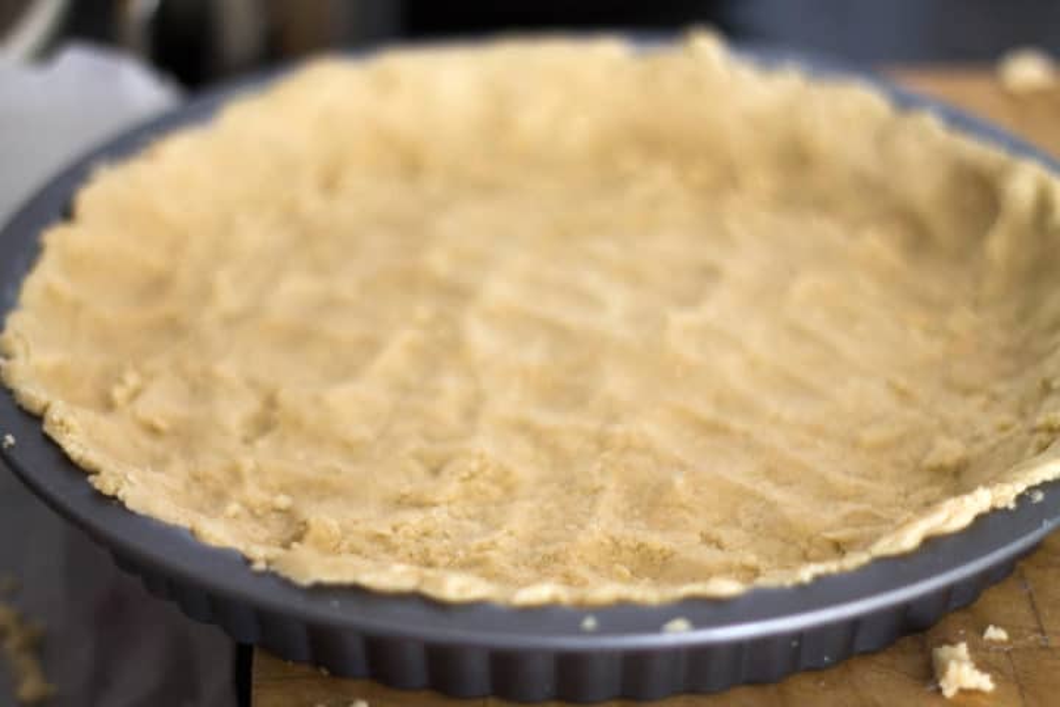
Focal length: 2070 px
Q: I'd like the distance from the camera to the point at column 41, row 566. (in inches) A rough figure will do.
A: 25
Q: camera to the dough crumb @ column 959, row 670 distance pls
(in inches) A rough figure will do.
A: 20
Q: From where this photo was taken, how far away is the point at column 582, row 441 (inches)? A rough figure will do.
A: 23
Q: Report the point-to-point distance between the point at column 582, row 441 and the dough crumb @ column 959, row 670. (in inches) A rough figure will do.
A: 5
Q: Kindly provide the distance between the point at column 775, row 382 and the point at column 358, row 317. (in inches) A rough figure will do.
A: 5
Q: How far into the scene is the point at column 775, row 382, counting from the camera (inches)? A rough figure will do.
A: 24
